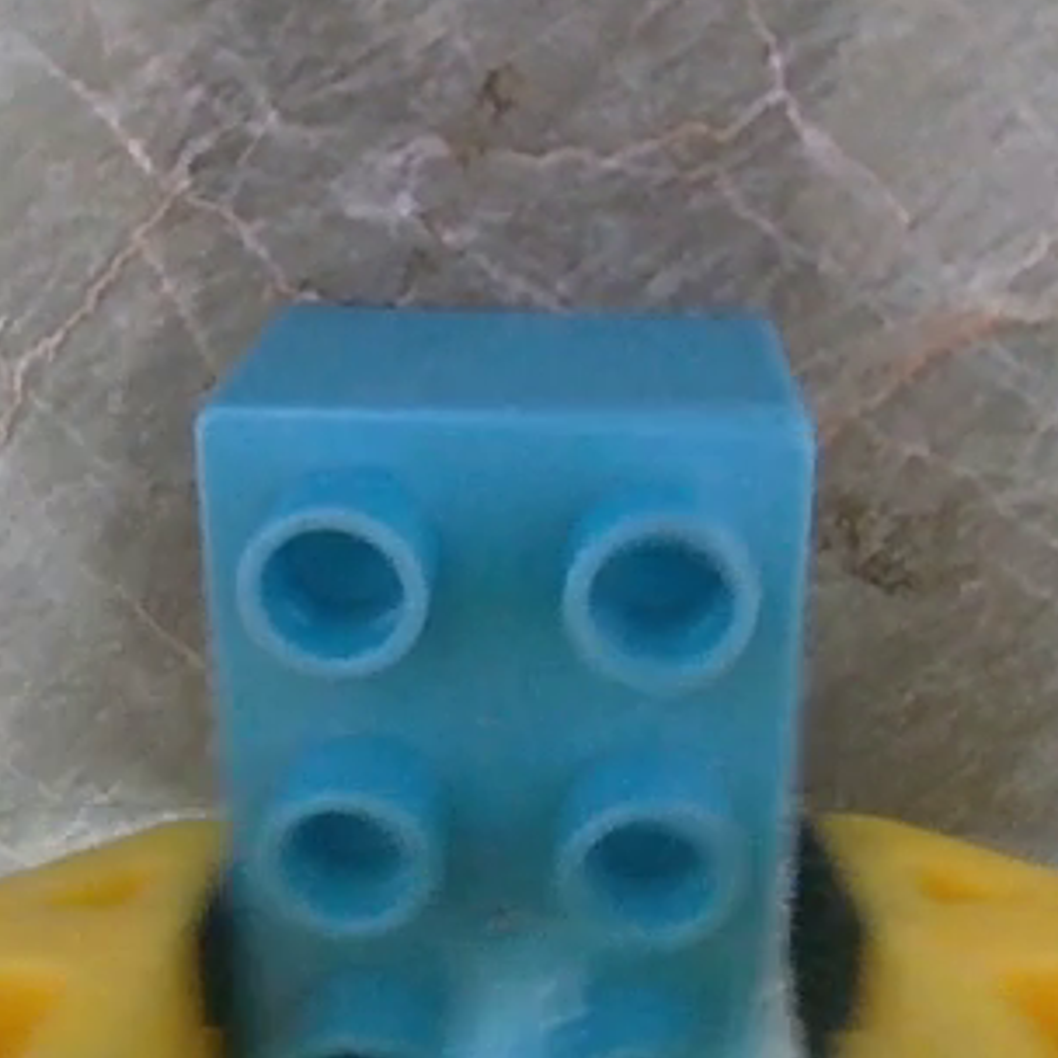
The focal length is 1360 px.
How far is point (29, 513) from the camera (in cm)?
9.3
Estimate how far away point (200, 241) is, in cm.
8.6
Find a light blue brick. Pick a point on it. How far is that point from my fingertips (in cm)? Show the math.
Where the fingertips would meet: at (531, 876), depth ≈ 9.3 cm
Light blue brick: at (506, 534), depth ≈ 7.1 cm
Ahead = object depth − fingertip depth = 7.1 − 9.3 = -2.2 cm
Right of the fingertips ≈ -0.1 cm
Down from the fingertips ≈ -2.6 cm
Total distance = √(ahead² + right² + down²) = √((-2.2)² + (-0.1)² + (-2.6)²) = 3.4 cm
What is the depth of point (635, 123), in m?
0.082
